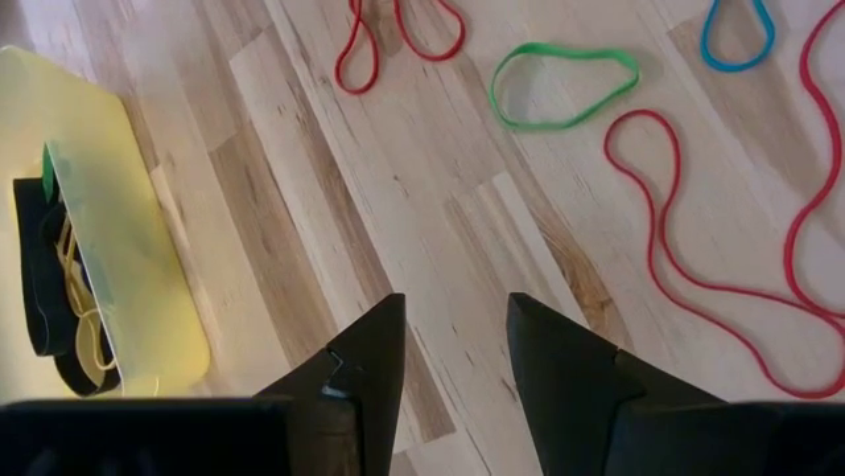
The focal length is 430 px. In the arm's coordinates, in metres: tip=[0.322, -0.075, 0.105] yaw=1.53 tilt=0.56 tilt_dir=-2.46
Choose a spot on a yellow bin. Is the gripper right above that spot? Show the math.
Yellow bin: pixel (60, 113)
Going straight down, the gripper lands at: (530, 293)
Offset right in the image ≈ -0.289 m
Offset up in the image ≈ 0.112 m
Image right, in the arm's axes = (cos(yaw), sin(yaw)) = (cos(1.53), sin(1.53)) = (0.041, 0.999)
Image up, in the arm's axes = (-sin(yaw), cos(yaw)) = (-0.999, 0.041)
Move = offset right * image right + offset up * image up = -0.289 * (0.041, 0.999) + 0.112 * (-0.999, 0.041) = (-0.124, -0.284) m
Goal = tip + move = (0.322, -0.075) + (-0.124, -0.284) = (0.198, -0.359) m
Length of the move = sqrt((-0.124)^2 + (-0.284)^2) = 0.310 m
Lined up (within 0.02 m)? 0.310 >= 0.02, so no
